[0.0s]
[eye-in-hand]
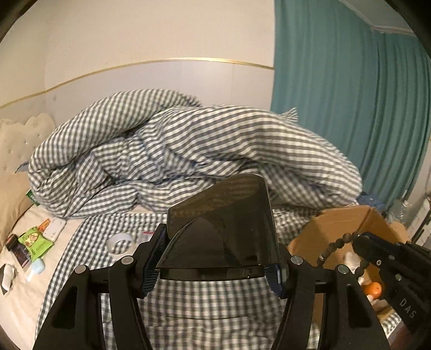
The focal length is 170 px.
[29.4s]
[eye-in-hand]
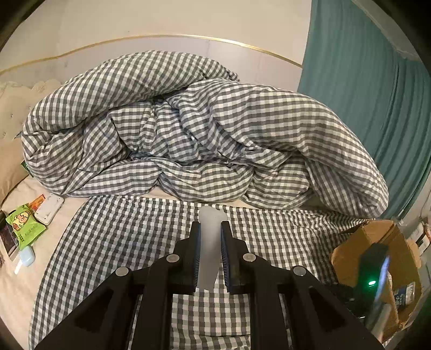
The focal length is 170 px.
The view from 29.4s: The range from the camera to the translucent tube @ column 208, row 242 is 5.0 inches.
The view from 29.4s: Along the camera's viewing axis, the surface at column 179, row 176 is 16.7 inches out.
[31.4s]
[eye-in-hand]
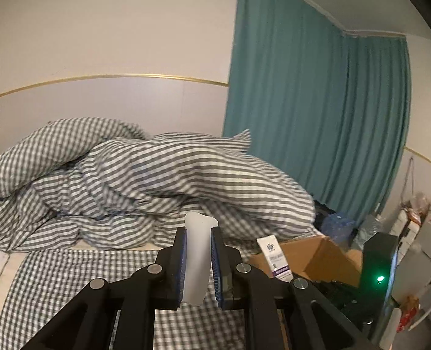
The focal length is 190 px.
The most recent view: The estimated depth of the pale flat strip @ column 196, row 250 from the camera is 4.8 inches.
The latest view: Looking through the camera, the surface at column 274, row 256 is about 8.9 inches away.
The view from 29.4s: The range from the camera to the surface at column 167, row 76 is 12.9 inches.
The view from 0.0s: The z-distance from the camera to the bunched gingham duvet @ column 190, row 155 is 18.4 inches.
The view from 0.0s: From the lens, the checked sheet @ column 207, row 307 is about 10.9 inches away.
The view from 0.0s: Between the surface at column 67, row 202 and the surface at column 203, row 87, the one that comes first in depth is the surface at column 67, row 202.
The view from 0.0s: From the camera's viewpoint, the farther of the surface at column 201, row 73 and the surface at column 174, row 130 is the surface at column 201, row 73.
